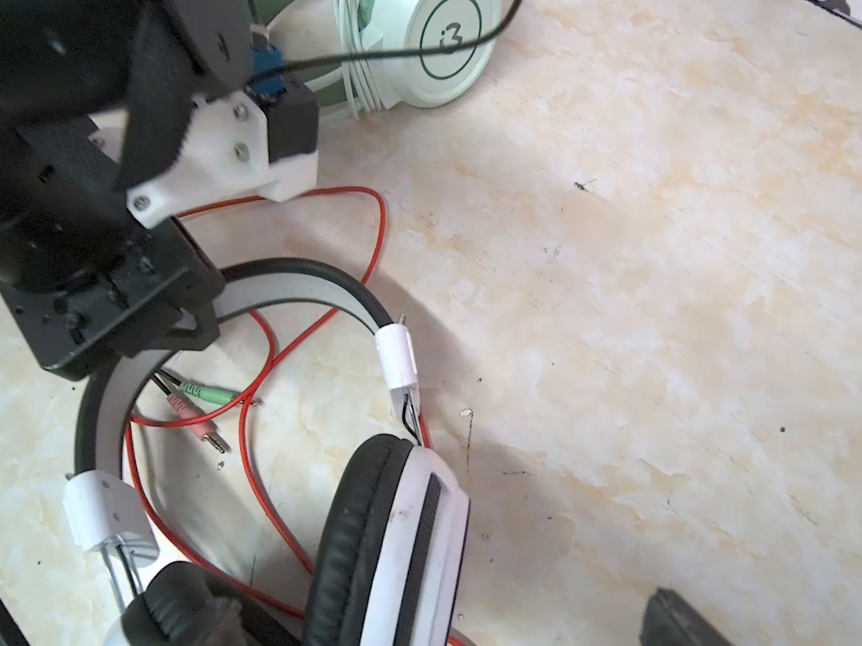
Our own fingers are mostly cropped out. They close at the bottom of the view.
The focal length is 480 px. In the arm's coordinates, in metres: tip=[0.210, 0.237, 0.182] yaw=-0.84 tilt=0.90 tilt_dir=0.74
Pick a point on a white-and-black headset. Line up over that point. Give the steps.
White-and-black headset: pixel (388, 556)
Where the gripper would land: (439, 602)
Offset right in the picture ≈ -0.018 m
Offset up in the picture ≈ 0.014 m
Picture right, in the arm's axes = (cos(yaw), sin(yaw)) = (cos(-0.84), sin(-0.84)) = (0.667, -0.745)
Picture up, in the arm's axes = (-sin(yaw), cos(yaw)) = (0.745, 0.667)
Move = offset right × picture right + offset up × picture up = -0.018 × (0.667, -0.745) + 0.014 × (0.745, 0.667) = (-0.002, 0.023) m
Goal = tip + move = (0.210, 0.237) + (-0.002, 0.023) = (0.208, 0.260) m
Distance to move = √((-0.002)² + 0.023²) = 0.023 m
Lined up already (within 0.02 m)? 0.023 ≥ 0.02, so no
